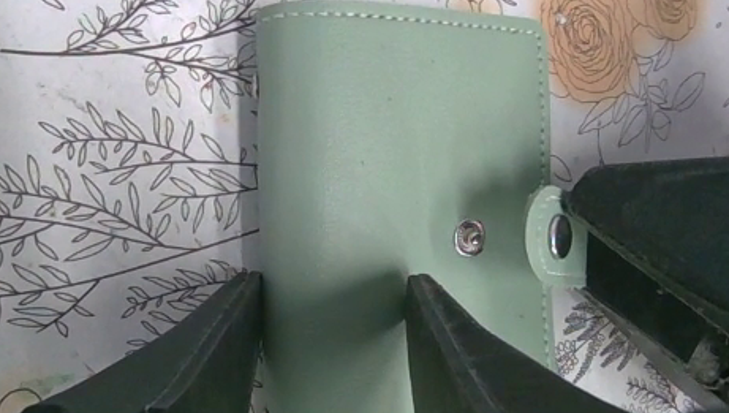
The z-distance from the camera to the sage-green folding wallet at (389, 114) is 15 centimeters.
As for the point at (30, 371) and the point at (562, 241), the farther away is the point at (562, 241).
Between the point at (158, 215) and the point at (549, 352), the one lying at greater depth is the point at (549, 352).
The range offset of the point at (563, 326) beyond the point at (383, 339) is 5 centimeters.
A string stretched from the sage-green folding wallet at (389, 114) to the point at (383, 339) would measure 5 centimeters.
The camera is separated from the point at (45, 290) by 13 centimeters.
